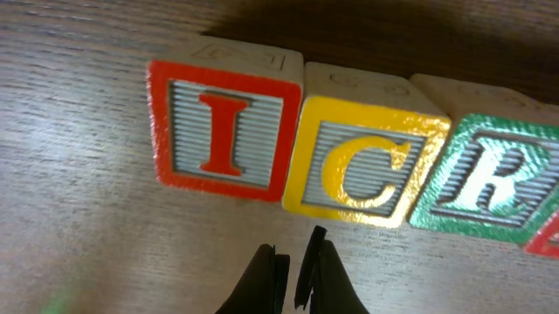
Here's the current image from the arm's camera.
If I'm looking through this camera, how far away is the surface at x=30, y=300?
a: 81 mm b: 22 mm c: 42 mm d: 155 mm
d
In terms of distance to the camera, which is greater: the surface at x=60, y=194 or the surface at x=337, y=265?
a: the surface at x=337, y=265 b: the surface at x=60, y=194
b
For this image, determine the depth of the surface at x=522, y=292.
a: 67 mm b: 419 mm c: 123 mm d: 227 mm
c
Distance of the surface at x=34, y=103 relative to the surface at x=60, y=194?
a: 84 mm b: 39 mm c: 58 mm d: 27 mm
b
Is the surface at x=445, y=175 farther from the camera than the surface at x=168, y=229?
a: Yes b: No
b
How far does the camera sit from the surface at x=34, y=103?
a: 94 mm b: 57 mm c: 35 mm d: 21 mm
a
